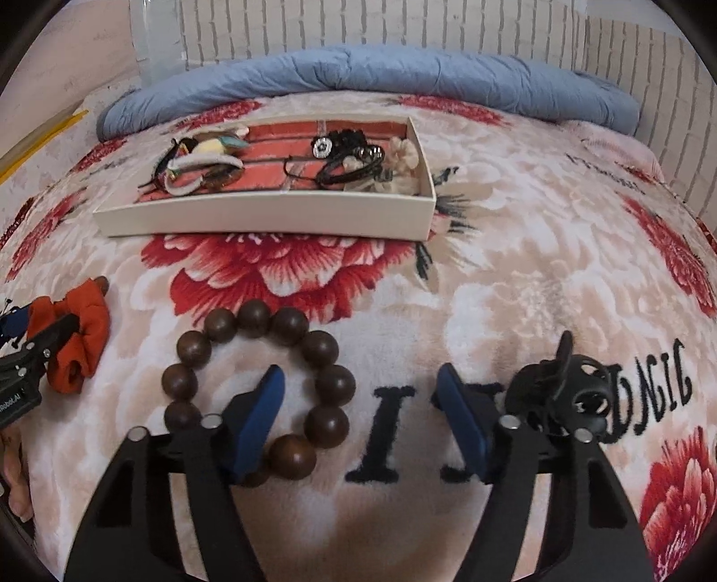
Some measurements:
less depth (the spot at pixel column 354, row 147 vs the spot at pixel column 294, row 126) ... The spot at pixel column 354, row 147
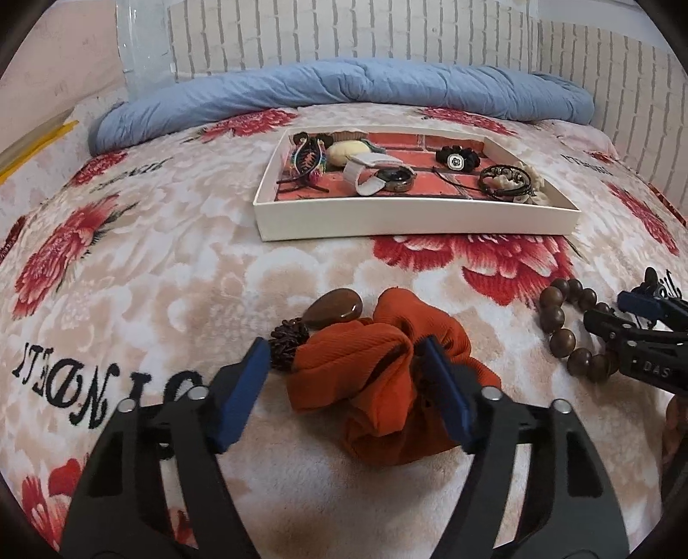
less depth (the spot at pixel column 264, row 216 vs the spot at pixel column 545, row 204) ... The spot at pixel column 264, row 216
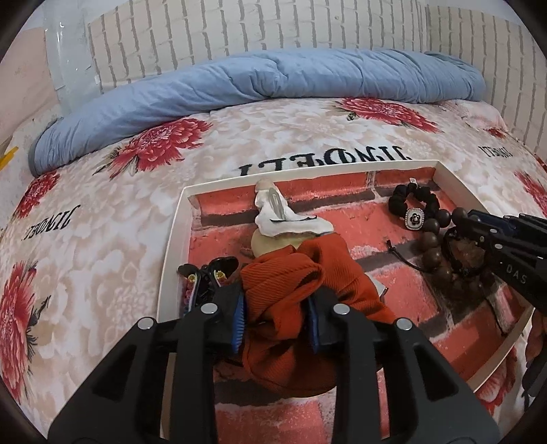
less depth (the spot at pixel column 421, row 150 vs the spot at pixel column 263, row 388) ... The spot at pixel column 263, row 388
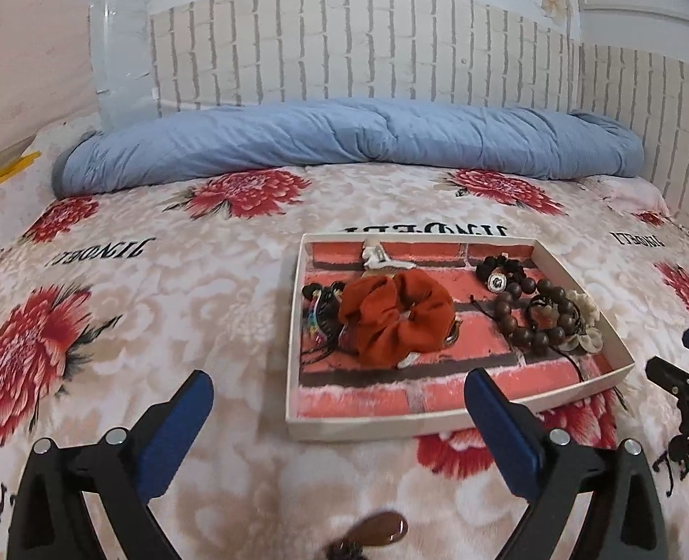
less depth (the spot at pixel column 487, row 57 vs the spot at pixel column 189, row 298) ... The spot at pixel column 189, row 298
